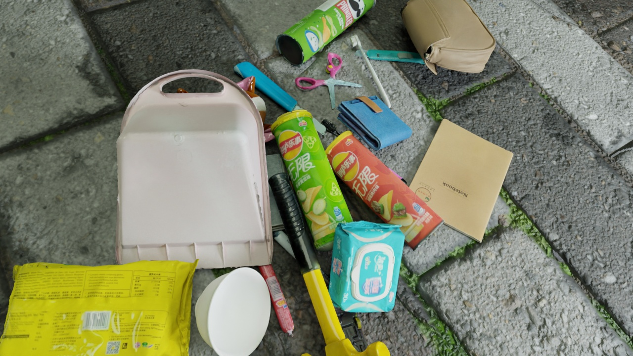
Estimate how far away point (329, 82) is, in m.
0.867
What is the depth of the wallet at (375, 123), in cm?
79.5
